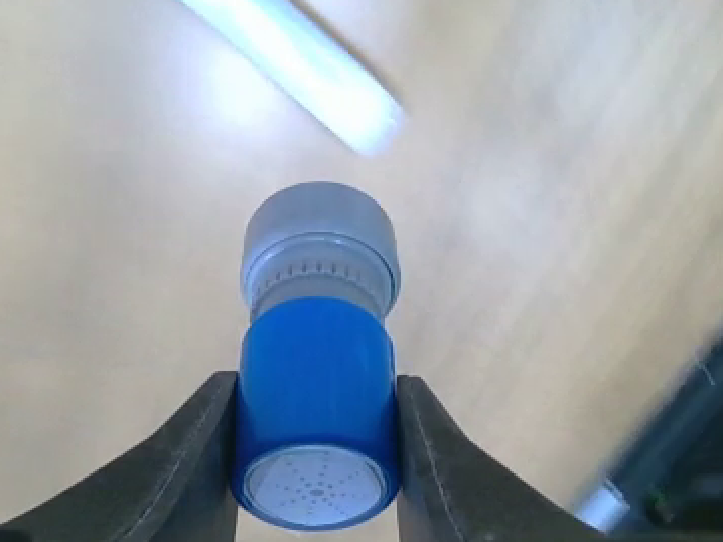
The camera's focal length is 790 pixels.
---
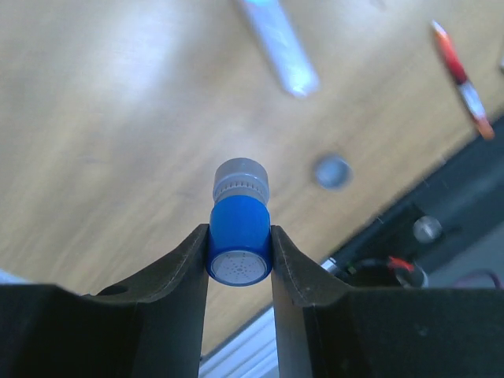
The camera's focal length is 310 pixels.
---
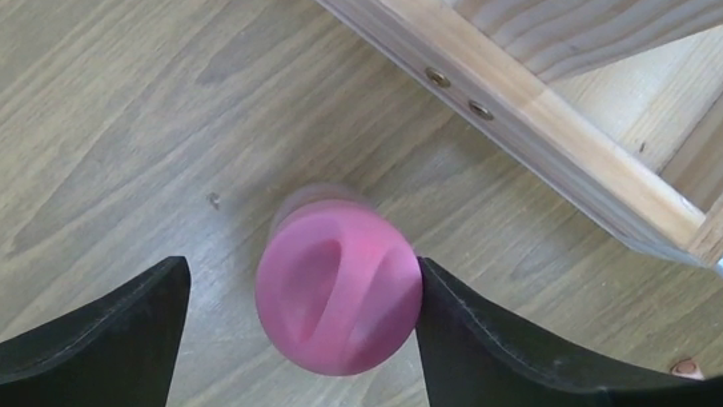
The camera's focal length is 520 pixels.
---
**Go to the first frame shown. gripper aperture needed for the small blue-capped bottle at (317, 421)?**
Best guess: 2.7 centimetres.

